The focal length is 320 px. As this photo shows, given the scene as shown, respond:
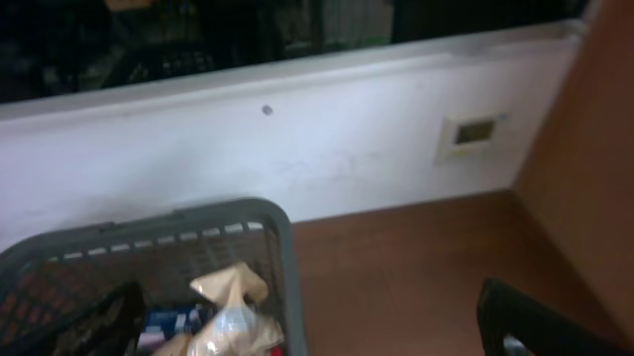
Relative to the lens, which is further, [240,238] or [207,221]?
[240,238]

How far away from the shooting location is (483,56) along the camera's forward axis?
0.548 metres

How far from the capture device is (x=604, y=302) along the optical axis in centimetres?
60.4

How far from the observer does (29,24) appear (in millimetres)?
468

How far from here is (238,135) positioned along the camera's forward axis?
0.599 meters

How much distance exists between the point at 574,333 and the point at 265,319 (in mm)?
493

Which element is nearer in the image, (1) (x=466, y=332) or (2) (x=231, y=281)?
(2) (x=231, y=281)

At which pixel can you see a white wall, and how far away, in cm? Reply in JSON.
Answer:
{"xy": [298, 148], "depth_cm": 63.8}

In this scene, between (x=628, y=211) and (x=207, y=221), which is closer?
(x=207, y=221)

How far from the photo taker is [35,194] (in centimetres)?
63.7

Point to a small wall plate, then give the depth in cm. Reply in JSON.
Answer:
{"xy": [475, 130], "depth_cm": 65.3}

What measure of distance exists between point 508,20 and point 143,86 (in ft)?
2.067

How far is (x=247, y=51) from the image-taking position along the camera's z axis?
0.527 m

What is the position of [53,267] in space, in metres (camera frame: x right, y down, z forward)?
(-0.406, 0.141, 0.496)

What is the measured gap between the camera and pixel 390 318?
24.43 inches

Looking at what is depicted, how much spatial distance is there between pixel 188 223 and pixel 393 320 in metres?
0.423

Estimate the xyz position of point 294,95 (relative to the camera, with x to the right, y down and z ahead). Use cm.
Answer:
(-3.3, -14.1, 55.5)

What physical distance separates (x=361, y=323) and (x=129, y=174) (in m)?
0.539

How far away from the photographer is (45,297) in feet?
1.617
